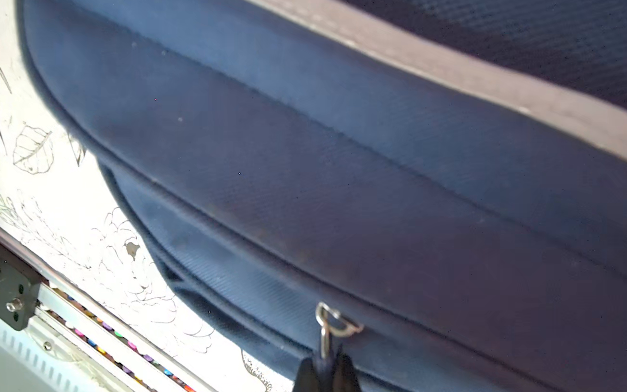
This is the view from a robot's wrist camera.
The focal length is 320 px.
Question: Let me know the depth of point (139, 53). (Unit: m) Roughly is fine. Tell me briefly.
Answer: 0.07 m.

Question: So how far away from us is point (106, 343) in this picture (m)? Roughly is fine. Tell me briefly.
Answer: 0.32 m from the camera.

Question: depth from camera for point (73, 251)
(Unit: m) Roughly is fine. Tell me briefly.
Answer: That's 0.31 m.

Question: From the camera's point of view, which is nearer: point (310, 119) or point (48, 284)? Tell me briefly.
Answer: Point (310, 119).

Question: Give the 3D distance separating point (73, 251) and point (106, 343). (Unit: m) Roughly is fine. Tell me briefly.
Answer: Somewhere around 0.09 m.

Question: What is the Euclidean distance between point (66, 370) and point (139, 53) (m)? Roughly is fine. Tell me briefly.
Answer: I'd say 0.40 m.

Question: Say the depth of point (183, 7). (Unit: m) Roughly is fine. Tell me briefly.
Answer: 0.06 m or so.

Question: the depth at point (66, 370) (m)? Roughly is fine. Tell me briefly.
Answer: 0.35 m from the camera.

